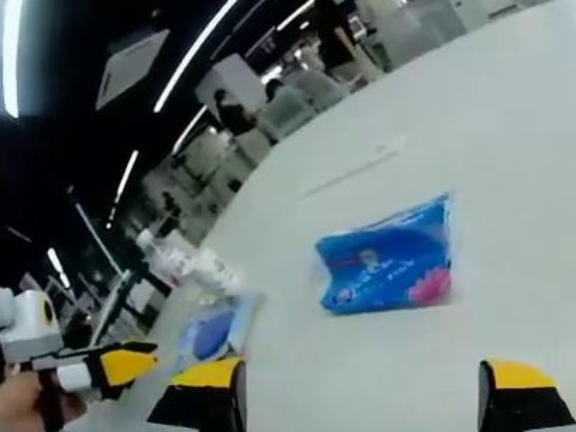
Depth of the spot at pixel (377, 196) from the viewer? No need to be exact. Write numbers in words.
three hundred fifty-seven millimetres
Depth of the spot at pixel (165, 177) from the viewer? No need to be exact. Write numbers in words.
five thousand four millimetres
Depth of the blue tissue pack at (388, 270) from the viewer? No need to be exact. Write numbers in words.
two hundred forty-one millimetres
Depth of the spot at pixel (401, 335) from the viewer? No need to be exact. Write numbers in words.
one hundred ninety-two millimetres
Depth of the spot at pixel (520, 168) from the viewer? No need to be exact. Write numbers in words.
two hundred five millimetres
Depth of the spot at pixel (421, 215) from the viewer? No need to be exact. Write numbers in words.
two hundred twenty millimetres
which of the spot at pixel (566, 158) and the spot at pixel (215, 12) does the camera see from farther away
the spot at pixel (215, 12)
